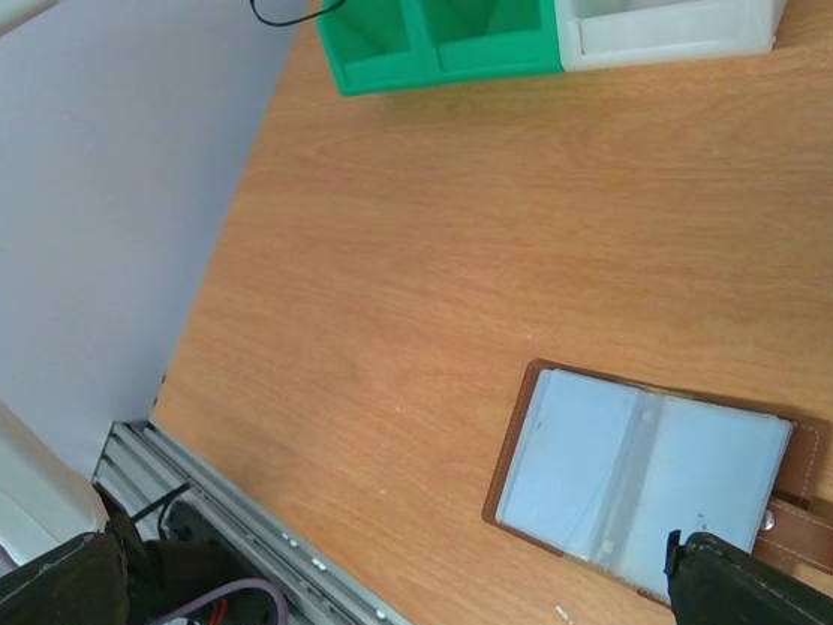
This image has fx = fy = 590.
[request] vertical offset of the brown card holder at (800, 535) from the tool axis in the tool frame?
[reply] down: 0.104 m
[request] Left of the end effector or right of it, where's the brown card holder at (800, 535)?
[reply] right
